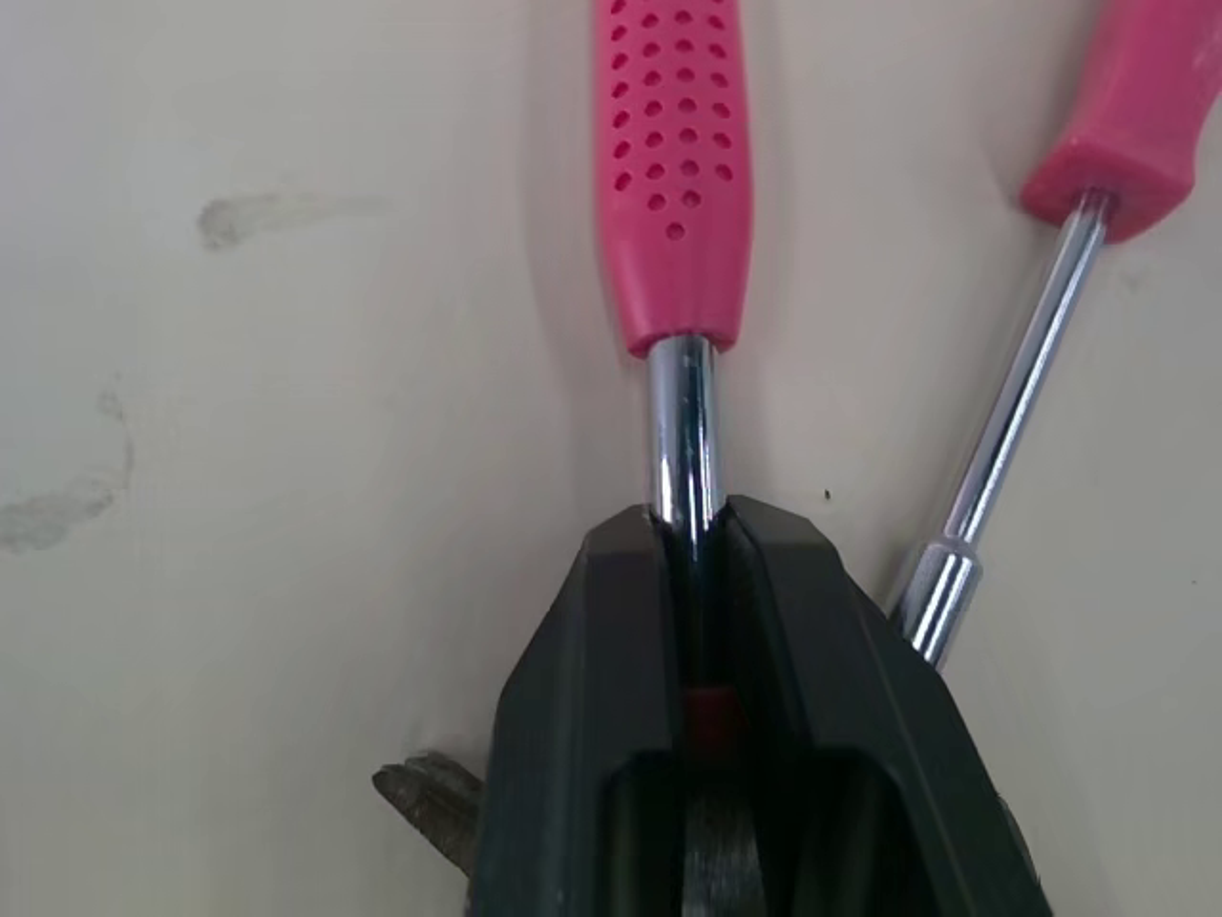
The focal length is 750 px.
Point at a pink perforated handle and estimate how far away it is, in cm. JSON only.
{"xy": [673, 172], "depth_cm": 9.6}
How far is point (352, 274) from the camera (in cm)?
10.7
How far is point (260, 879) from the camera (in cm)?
8.8
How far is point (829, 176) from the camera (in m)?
0.11
